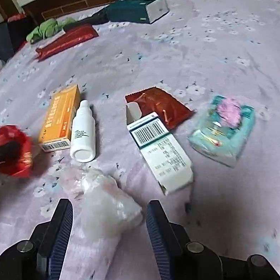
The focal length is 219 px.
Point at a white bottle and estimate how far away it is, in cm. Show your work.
Pixel: (83, 131)
Edges: (71, 131), (96, 131)
Size in pixels = 96 - 71 = 25 px
True size ≈ 3.0 cm
Depth = focal length × true size / size in pixels = 219 × 3.0 / 25 = 26.3 cm
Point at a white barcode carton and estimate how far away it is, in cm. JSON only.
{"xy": [160, 149], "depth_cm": 19.5}
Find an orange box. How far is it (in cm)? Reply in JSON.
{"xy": [59, 118], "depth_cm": 29.4}
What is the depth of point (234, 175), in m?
0.187
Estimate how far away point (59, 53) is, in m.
0.508
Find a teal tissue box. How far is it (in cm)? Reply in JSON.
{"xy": [137, 8], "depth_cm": 43.7}
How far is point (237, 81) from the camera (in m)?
0.258
